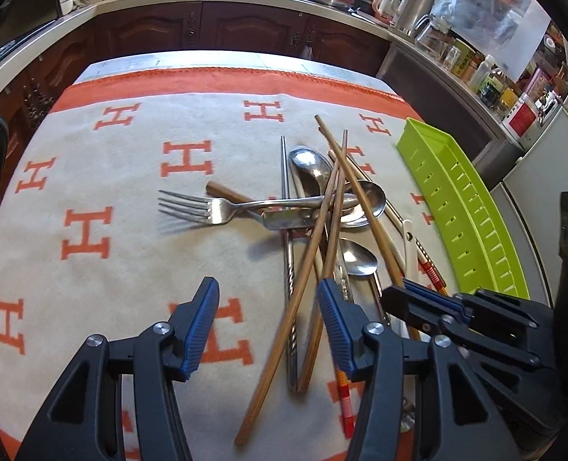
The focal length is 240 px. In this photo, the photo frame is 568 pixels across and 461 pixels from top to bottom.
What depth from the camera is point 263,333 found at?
0.471 feet

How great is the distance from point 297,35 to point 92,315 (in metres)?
0.942

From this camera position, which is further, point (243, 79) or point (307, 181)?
point (243, 79)

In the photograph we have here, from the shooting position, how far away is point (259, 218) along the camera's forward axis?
0.604ft

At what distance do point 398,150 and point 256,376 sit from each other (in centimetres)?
32.1

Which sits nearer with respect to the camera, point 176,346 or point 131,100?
point 176,346

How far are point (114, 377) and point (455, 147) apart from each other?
456mm

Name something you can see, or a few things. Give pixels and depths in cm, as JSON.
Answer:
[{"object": "silver fork", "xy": [206, 207], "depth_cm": 17.0}, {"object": "worktop", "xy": [82, 191], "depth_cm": 14.9}]

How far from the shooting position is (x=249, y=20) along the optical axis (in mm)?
553

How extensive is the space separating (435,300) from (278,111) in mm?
258

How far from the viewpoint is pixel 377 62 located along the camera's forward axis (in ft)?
2.626

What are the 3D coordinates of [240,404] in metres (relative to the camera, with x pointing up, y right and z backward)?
(-0.107, -0.024, -0.116)

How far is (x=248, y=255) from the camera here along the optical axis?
0.548 feet

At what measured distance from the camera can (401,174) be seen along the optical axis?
270 mm

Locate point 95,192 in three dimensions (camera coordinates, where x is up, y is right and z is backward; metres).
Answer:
(0.030, -0.159, -0.153)

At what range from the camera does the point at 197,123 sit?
8.70 inches

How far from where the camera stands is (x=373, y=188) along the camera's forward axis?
20.4 centimetres
